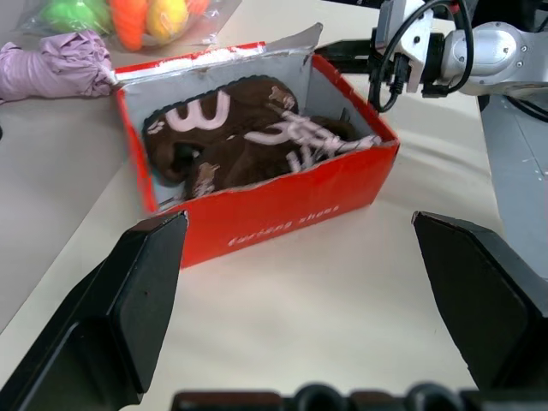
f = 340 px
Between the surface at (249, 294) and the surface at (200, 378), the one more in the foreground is the surface at (200, 378).
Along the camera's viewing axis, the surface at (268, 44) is 31.9 cm out.
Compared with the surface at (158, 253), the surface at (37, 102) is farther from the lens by 29.4 cm.
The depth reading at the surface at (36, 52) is 33.3 cm.
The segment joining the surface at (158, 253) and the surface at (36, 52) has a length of 36.9 cm.
